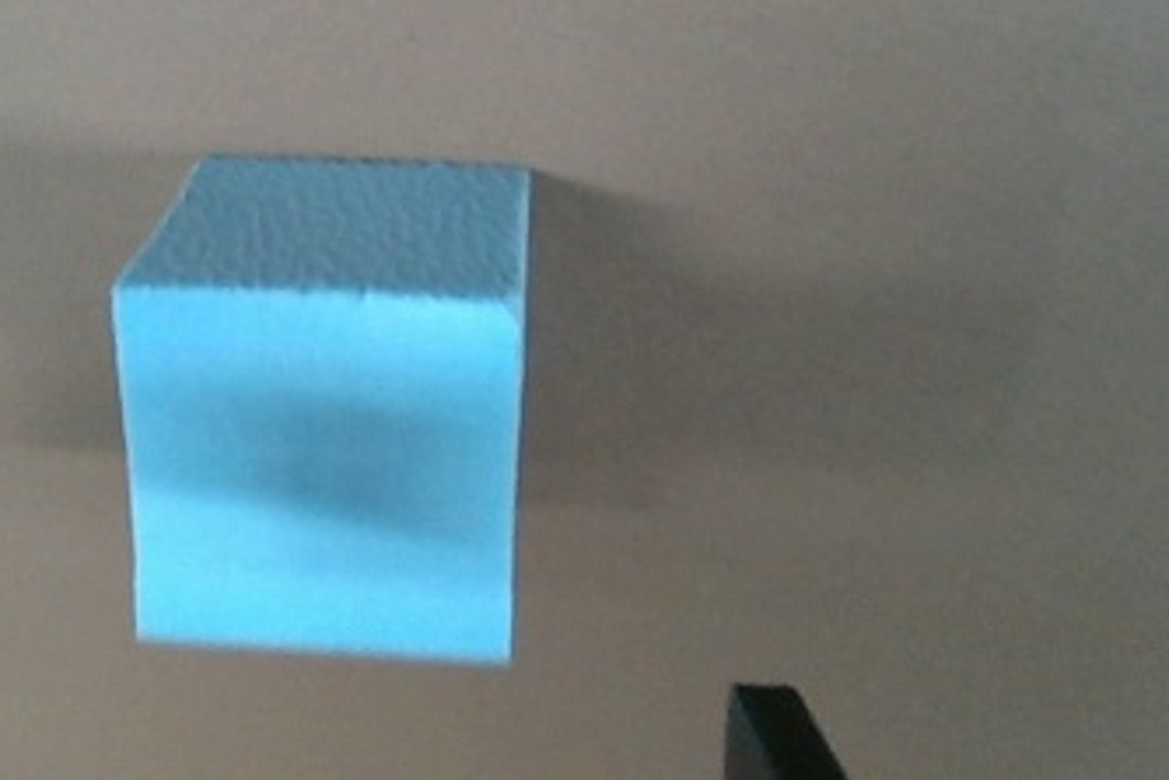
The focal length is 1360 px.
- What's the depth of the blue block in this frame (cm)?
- Approximately 18.1 cm
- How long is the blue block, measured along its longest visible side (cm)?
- Approximately 7.8 cm
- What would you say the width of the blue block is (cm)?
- Approximately 5.4 cm
